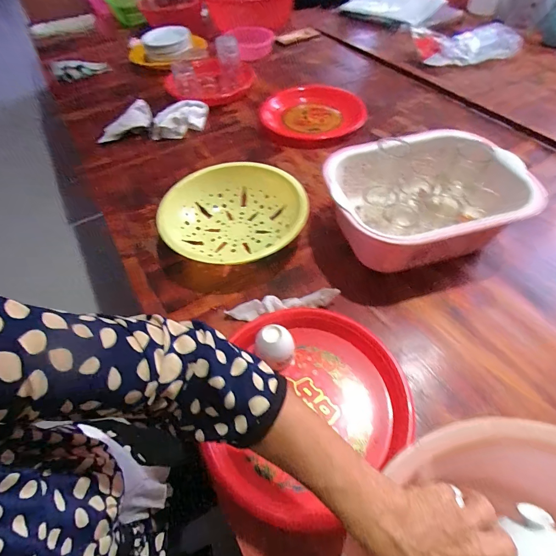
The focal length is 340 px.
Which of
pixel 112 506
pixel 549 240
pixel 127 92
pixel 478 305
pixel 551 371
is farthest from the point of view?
pixel 127 92

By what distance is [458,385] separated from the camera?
45.1 centimetres

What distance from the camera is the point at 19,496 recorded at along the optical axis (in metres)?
0.211

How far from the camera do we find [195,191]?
654 millimetres

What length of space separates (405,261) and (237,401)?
1.179 ft

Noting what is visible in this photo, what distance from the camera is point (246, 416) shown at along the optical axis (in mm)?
252

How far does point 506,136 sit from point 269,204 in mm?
589

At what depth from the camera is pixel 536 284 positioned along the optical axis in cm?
53.8

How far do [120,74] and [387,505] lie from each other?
1371mm

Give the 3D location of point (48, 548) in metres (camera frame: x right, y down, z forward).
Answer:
(-0.147, 0.172, 0.215)

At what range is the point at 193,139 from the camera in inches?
33.27

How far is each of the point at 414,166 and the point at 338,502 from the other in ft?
1.757

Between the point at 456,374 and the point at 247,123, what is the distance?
2.477 ft

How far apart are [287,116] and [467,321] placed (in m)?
0.658

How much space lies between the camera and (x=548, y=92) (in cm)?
87.9

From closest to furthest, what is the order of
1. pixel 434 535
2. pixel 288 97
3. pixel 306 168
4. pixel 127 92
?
pixel 434 535, pixel 306 168, pixel 288 97, pixel 127 92

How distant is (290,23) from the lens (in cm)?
139.1

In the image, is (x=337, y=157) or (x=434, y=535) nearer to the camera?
(x=434, y=535)

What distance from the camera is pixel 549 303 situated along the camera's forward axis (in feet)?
1.708

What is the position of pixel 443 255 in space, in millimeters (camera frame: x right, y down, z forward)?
(264, -37, 539)

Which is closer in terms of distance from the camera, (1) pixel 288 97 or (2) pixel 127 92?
(1) pixel 288 97

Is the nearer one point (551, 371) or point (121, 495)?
point (121, 495)

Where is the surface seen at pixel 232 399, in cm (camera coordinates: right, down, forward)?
(-3.4, 8.9, 25.0)
